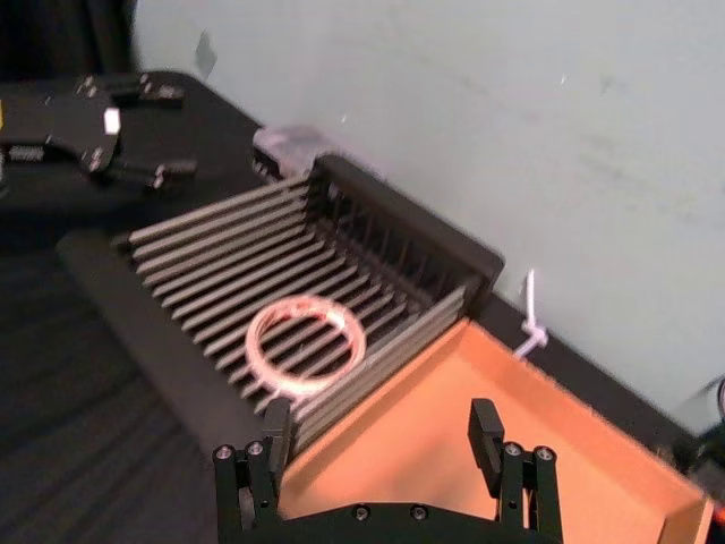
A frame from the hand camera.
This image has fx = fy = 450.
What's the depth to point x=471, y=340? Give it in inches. about 14.8 inches
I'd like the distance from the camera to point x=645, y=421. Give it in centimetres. about 36.9 centimetres
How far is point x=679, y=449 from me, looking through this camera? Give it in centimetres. about 34.6 centimetres
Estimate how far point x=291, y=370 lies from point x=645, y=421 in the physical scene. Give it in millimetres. about 296 millimetres
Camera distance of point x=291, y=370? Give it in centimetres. about 35.0 centimetres
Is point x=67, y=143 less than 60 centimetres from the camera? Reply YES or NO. YES
